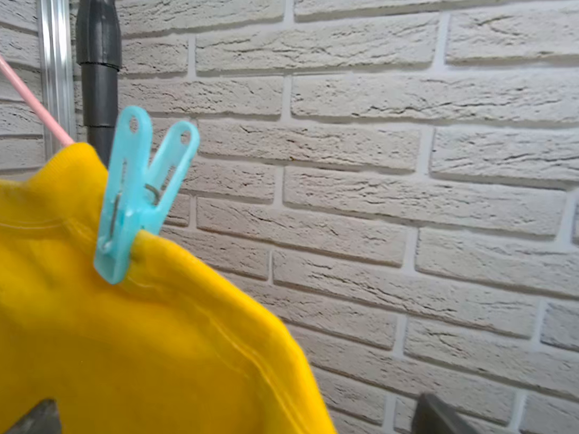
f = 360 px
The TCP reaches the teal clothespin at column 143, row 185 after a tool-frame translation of 3.1 cm to the left, 4.1 cm up and 4.4 cm forward.
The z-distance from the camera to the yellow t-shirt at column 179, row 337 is 11.4 cm.
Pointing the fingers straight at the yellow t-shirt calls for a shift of 2.0 cm to the left and 0.1 cm up.
